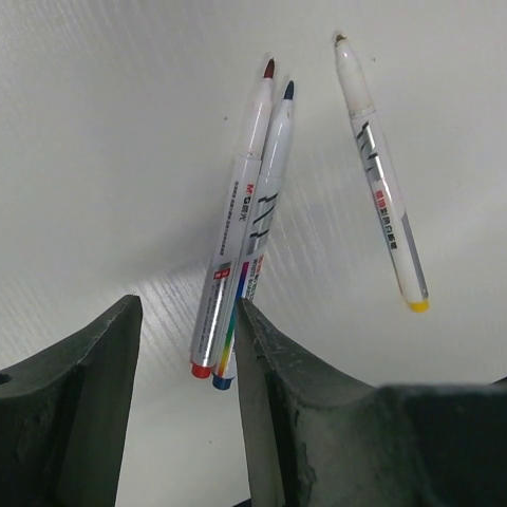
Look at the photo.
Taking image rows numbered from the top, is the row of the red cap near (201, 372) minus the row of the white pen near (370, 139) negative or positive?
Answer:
positive
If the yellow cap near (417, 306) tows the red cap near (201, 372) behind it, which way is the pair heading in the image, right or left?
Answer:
right
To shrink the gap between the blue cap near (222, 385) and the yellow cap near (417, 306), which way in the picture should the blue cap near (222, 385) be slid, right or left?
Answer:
right
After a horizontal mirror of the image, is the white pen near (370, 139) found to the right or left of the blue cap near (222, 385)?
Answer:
left
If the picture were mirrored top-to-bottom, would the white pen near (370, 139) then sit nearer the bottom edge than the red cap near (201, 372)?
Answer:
yes
